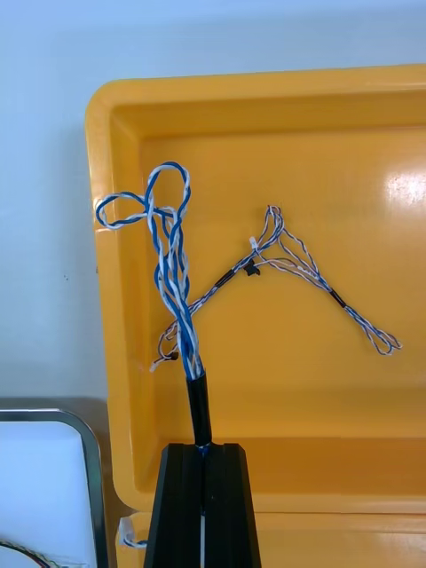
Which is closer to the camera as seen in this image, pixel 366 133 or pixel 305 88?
pixel 305 88

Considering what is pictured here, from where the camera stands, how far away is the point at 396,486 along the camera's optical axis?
0.263 metres

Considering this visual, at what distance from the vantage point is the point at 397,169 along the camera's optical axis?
0.280 m

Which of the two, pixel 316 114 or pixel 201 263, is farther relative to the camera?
pixel 201 263

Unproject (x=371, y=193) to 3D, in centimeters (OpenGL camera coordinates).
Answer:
(13.5, 7.4, -28.4)

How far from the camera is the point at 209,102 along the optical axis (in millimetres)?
224

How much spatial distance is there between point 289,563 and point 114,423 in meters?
0.242

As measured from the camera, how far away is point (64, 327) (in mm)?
317

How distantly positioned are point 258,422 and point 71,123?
0.307 m

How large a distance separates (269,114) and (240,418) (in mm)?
254

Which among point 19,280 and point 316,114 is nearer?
point 316,114

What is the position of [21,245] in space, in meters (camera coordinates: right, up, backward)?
(-0.162, 0.034, -0.308)

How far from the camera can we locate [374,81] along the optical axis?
214 mm

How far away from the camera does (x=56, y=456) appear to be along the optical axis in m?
0.333

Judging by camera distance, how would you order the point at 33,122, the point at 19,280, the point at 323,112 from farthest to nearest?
the point at 19,280, the point at 33,122, the point at 323,112

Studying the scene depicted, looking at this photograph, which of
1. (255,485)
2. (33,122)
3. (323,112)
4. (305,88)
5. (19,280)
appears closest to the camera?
(305,88)

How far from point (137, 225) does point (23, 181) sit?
11.7 centimetres

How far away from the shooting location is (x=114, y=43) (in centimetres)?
27.9

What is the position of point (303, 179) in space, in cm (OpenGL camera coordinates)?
(8.0, 8.5, -28.5)

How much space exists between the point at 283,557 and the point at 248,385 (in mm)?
182

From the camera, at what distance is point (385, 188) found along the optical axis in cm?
28.3

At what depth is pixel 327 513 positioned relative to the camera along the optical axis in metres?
0.259

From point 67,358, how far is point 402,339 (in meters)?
0.299
